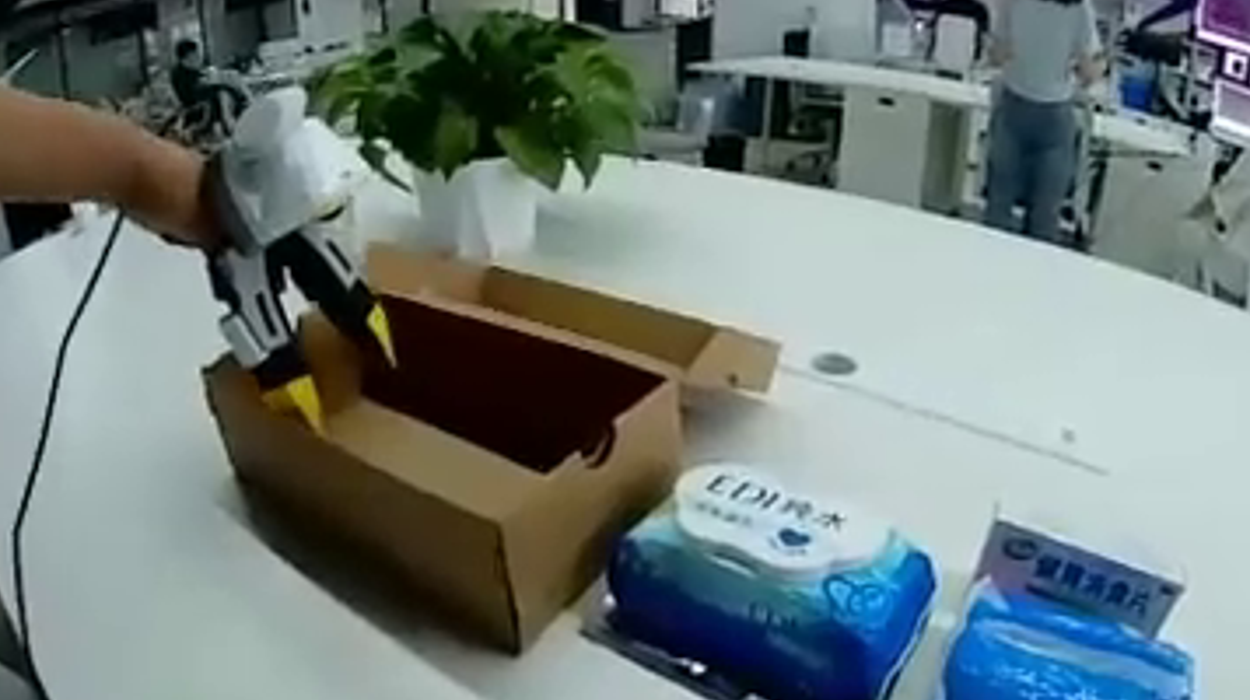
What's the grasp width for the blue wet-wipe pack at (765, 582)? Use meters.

0.097 m

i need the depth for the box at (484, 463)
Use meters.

0.500 m

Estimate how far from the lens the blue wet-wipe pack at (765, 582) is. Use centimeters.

32.1 cm

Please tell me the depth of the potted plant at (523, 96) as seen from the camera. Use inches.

28.9 in

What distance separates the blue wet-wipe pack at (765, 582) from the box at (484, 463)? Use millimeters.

244 mm

